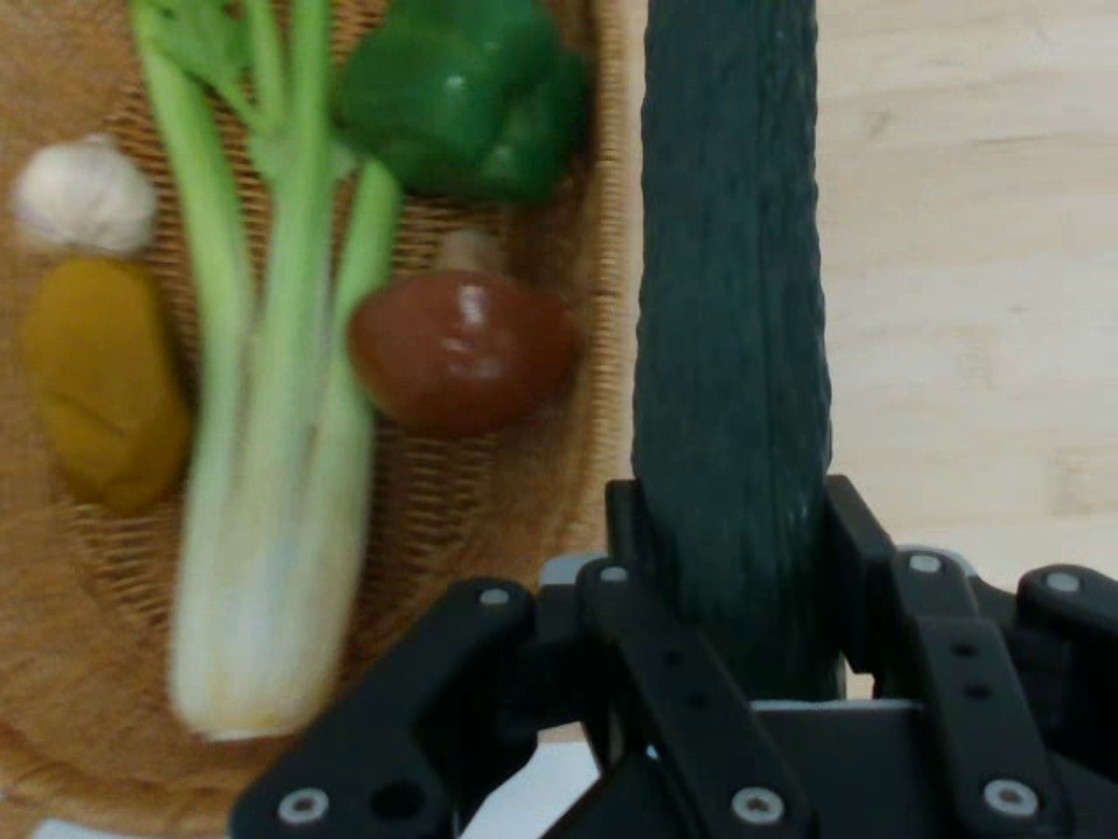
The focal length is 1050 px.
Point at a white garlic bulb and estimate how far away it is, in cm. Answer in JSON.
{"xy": [79, 198], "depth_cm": 38.5}
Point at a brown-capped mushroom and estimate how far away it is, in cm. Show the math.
Pixel: (456, 345)
Endpoints: (350, 353), (577, 353)
Span in the image = 577 - 350 = 227 px
Real span ≈ 7.5 cm
Distance from the camera = focal length * real span / span in the image = 1050 * 7.5 / 227 = 34.7 cm
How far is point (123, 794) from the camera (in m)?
0.33
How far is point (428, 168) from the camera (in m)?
0.37
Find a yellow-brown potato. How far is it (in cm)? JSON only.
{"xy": [103, 380], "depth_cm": 35.6}
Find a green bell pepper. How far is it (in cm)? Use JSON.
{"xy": [463, 90], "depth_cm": 33.0}
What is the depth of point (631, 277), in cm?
33.7
